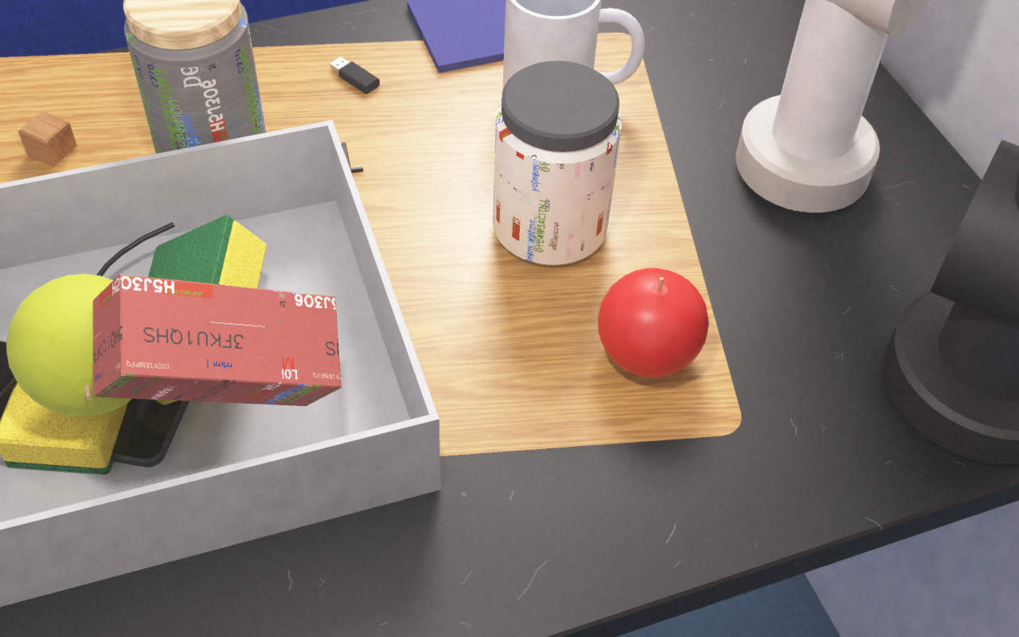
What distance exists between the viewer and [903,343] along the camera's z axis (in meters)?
0.779

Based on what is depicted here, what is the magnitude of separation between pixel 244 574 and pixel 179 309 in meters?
0.163

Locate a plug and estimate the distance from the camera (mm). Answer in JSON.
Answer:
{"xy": [355, 75], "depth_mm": 969}

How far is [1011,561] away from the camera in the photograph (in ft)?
3.377

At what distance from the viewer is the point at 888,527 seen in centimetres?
73.5

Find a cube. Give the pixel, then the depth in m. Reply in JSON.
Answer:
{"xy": [48, 138], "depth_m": 0.886}

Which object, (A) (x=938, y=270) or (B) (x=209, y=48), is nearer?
(B) (x=209, y=48)

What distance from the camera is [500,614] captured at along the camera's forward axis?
689mm

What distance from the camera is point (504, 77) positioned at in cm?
94.9

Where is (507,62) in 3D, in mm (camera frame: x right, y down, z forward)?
(-2, -195, 930)

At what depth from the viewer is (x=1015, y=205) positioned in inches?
26.23

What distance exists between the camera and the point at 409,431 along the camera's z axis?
681 mm

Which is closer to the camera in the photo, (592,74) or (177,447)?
(177,447)

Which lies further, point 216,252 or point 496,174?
point 496,174

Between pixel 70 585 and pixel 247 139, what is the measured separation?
310mm

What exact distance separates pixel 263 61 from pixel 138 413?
14.07 inches

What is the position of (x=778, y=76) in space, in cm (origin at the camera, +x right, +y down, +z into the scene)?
(22.0, -19.9, 100.0)

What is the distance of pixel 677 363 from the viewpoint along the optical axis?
0.765 meters

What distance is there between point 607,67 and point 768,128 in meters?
0.160
